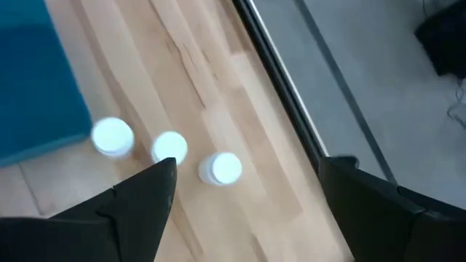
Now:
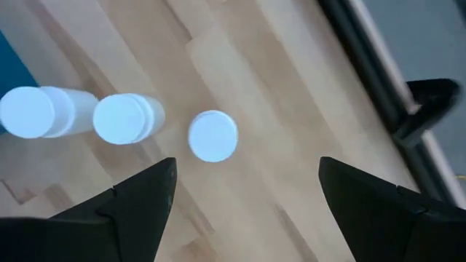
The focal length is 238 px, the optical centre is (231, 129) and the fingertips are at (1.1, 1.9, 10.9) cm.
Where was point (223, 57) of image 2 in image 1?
[223, 122]
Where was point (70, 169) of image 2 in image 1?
[96, 189]
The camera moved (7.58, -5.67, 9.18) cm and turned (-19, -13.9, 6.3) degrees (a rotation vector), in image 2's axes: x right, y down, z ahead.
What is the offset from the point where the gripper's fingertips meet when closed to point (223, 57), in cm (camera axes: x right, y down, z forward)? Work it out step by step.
Same point in image 1: (223, 122)
Lens distortion: small
With the camera's turn undone = (223, 122) rotated by (19, 13.9, -6.3) degrees = (278, 35)
Shift in x = 278 - 223 = 55 px
Pixels from centre = 278 - 231 = 47 px
Depth = (focal length * move right - pixels from centre * move ahead) / shift = (238 * 7.58 - 47 * 9.18) / 55 = (1804.04 - 431.46) / 55 = 1372.58 / 55 = 25.0 cm
Right of the camera = (x - centre x) * depth / focal length = (223 - 231) * 25.0 / 238 = -0.8 cm
Down from the camera = (y - centre y) * depth / focal length = (57 - 129) * 25.0 / 238 = -7.6 cm
From the fingertips = (right, down, depth) - fingertips = (-0.8, -7.6, 25.0) - (1.1, 1.9, 10.9) = (-1.9, -9.5, 14.1) cm
Would closing now pinch that exact spot? no
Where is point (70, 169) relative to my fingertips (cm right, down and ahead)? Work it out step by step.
Same point in image 1: (96, 189)
Lens distortion: small
With the camera's turn undone = (96, 189) rotated by (19, 13.9, -6.3) degrees = (170, 116)
Shift in x = 170 - 70 = 100 px
Pixels from centre = 170 - 231 = -61 px
Depth = (focal length * move right - pixels from centre * move ahead) / shift = (238 * 7.58 - (-61) * 9.18) / 100 = (1804.04 - (-559.98)) / 100 = 2364.02 / 100 = 23.6 cm
Right of the camera ~ -16.1 cm
Down from the camera ~ 4.1 cm
From the fingertips = (right, down, depth) - fingertips = (-16.1, 4.1, 23.6) - (1.1, 1.9, 10.9) = (-17.2, 2.2, 12.7) cm
Would closing now pinch that exact spot? no
